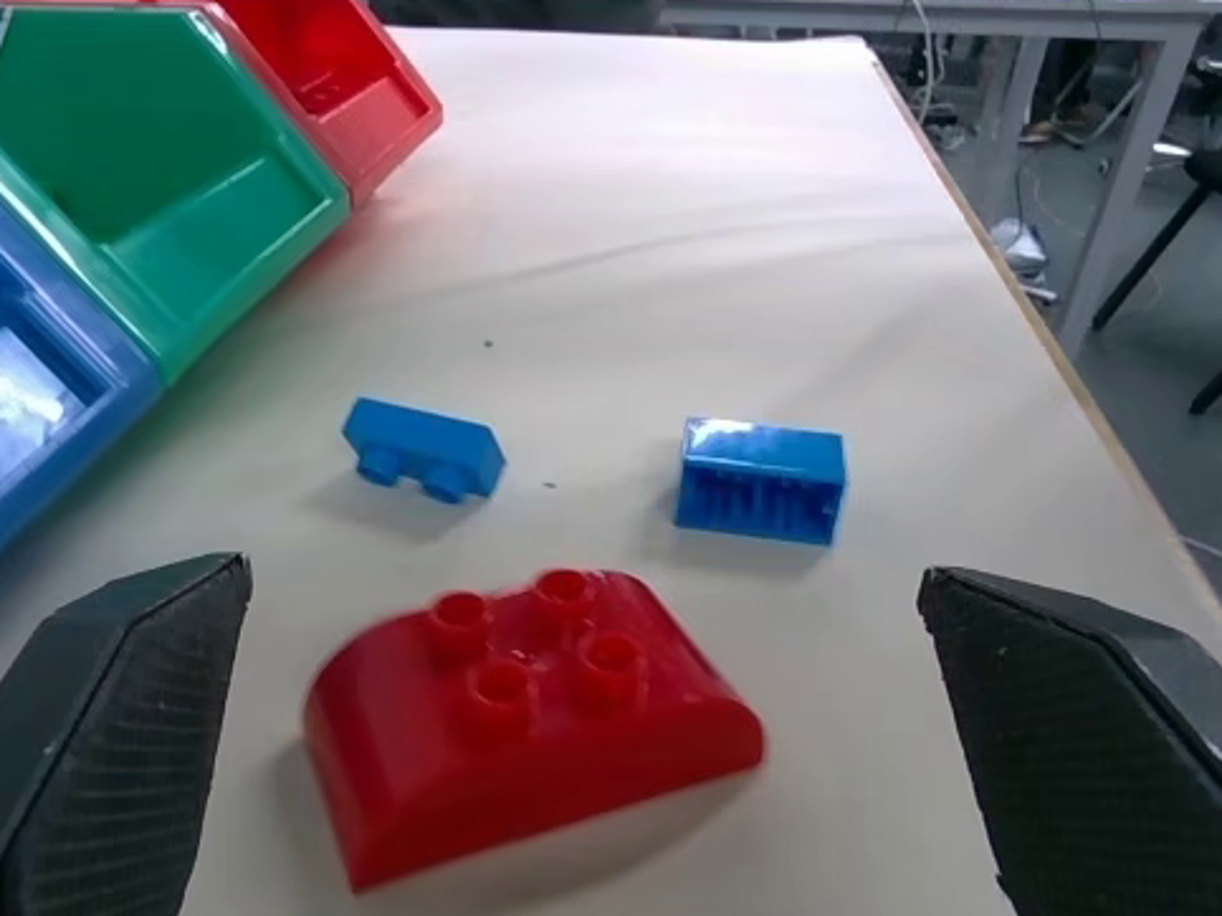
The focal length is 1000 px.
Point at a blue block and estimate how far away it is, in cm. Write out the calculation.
Location: (757, 479)
Opposite edges: (684, 470), (844, 491)
Span in pixels = √((844 − 684)² + (491 − 470)²) = 161 px
True span ≈ 3.1 cm
Distance = focal length × true span ÷ span in pixels = 1000 × 3.1 ÷ 161 = 19.3 cm
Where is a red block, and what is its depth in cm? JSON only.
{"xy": [476, 724], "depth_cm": 13.2}
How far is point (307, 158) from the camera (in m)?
0.284
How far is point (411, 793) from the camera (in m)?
0.129
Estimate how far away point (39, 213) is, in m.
0.190
